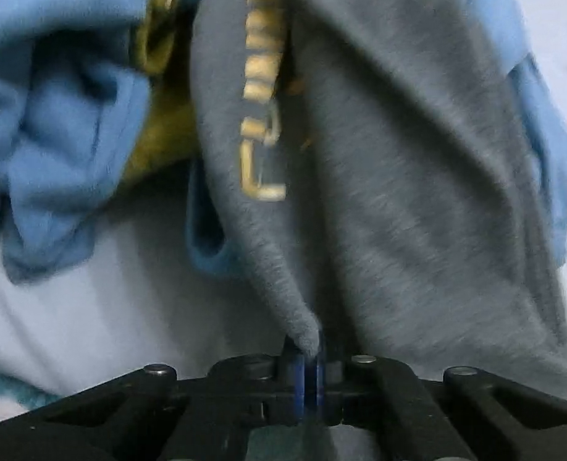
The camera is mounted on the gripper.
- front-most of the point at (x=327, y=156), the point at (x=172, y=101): the point at (x=327, y=156)
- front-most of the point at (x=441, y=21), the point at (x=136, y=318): the point at (x=441, y=21)
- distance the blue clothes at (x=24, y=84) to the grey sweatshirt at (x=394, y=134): 14.3cm
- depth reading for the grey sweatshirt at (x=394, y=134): 13.8cm
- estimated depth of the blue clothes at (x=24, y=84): 15.6cm
